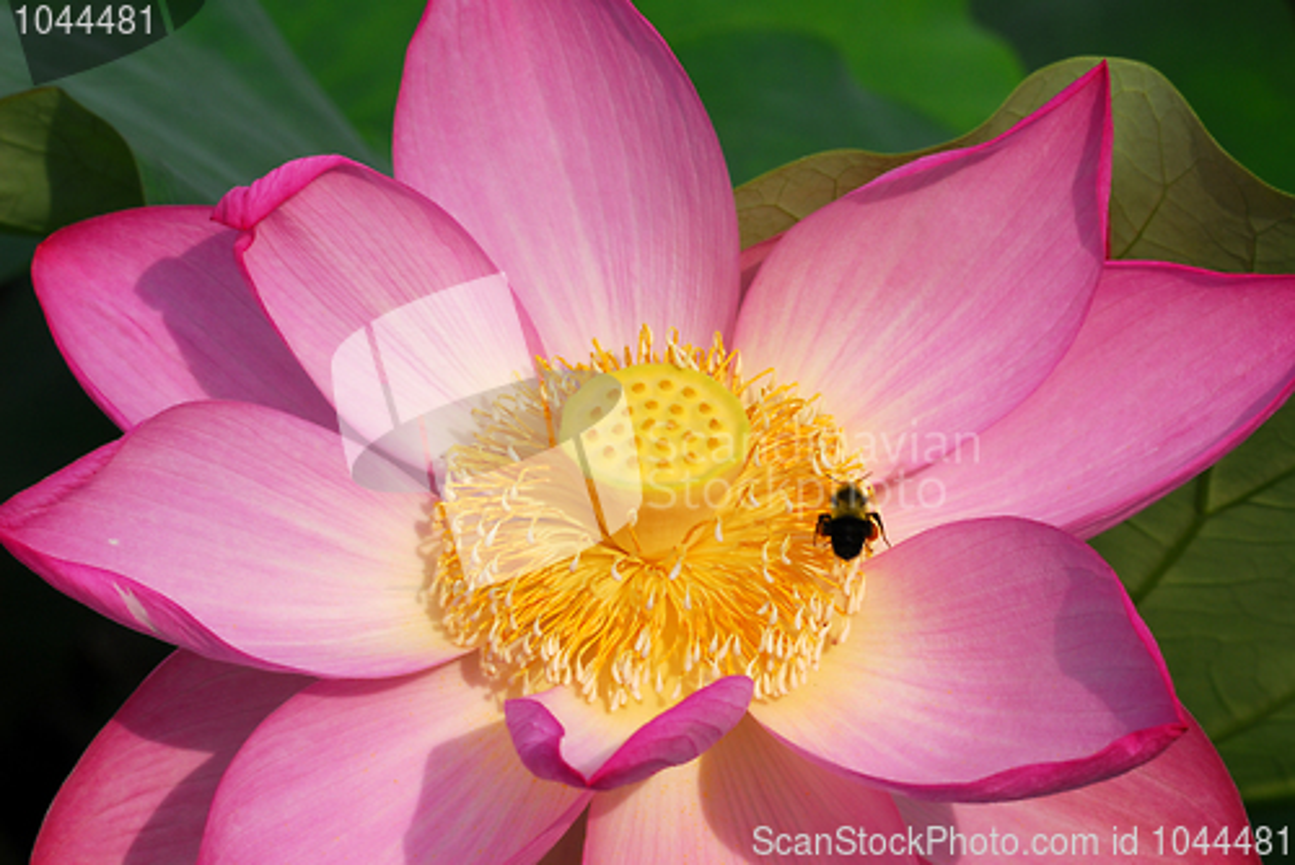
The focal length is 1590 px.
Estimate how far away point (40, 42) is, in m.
0.344
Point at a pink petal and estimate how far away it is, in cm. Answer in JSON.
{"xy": [985, 669], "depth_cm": 25.7}
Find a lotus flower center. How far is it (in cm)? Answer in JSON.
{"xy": [643, 532], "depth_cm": 29.0}
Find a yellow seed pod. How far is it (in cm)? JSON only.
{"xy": [656, 449], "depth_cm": 28.6}
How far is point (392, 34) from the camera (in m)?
0.389
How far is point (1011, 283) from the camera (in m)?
0.287
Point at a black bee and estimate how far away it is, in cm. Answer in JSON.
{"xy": [850, 524], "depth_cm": 27.2}
